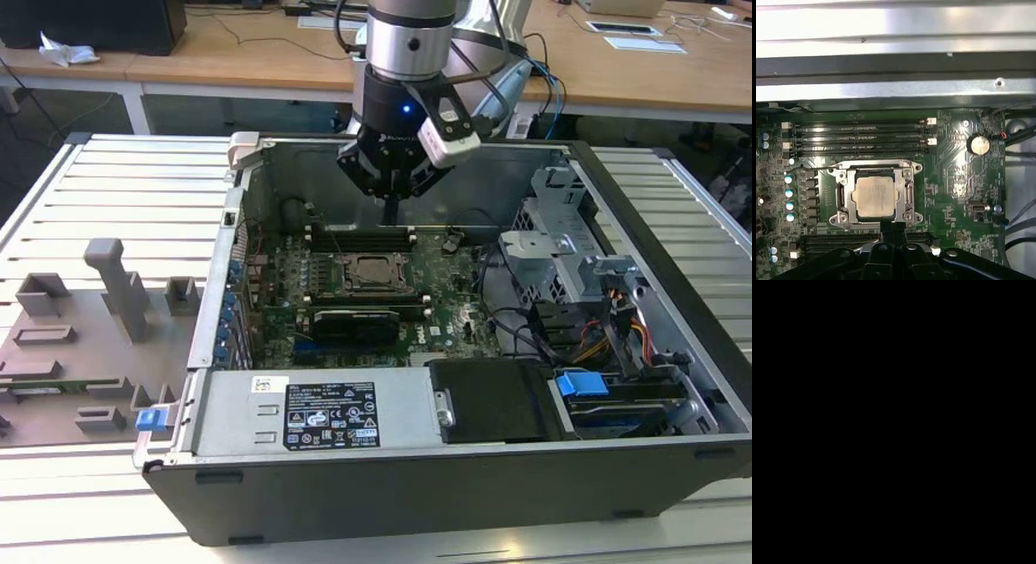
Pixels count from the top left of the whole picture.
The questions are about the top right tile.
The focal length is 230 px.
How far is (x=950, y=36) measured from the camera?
0.279 metres

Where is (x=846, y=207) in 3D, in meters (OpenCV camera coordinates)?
(-0.053, 0.073, 0.243)

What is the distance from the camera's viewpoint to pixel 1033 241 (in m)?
0.272

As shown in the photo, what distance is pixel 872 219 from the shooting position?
24.6 centimetres

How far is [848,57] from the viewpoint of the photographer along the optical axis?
0.320ft

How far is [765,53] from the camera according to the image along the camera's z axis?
0.857 feet

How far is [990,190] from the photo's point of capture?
262 mm

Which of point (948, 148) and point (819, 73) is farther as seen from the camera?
point (948, 148)

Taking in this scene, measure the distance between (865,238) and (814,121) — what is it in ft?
0.453

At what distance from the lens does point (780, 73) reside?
0.095 meters

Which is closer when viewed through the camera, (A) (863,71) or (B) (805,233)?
(A) (863,71)

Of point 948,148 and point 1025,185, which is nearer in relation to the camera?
point 948,148

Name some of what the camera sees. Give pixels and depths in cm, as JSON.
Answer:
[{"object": "cpu cover", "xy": [842, 195], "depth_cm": 24.3}]

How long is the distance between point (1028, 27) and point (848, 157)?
0.616 ft

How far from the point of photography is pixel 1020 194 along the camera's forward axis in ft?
0.917

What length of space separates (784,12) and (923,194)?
262 mm

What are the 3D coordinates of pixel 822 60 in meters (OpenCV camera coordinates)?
(-0.032, -0.034, 0.097)

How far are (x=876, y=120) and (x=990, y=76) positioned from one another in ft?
0.512
